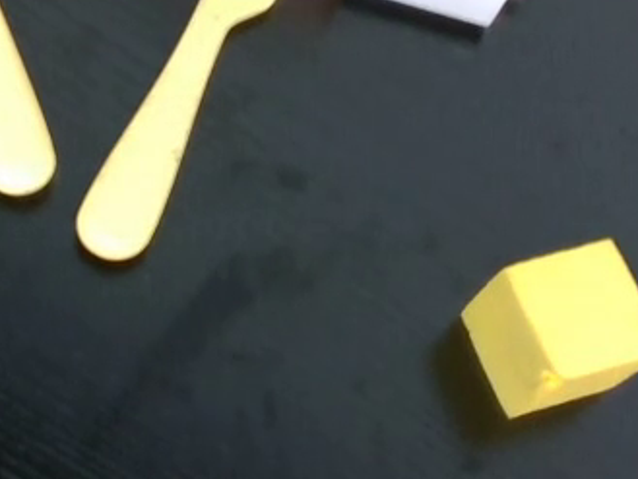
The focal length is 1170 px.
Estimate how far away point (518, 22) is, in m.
0.41
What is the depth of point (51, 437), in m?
0.32
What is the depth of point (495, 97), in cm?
39.6
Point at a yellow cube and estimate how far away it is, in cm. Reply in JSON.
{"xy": [565, 326], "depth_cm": 32.4}
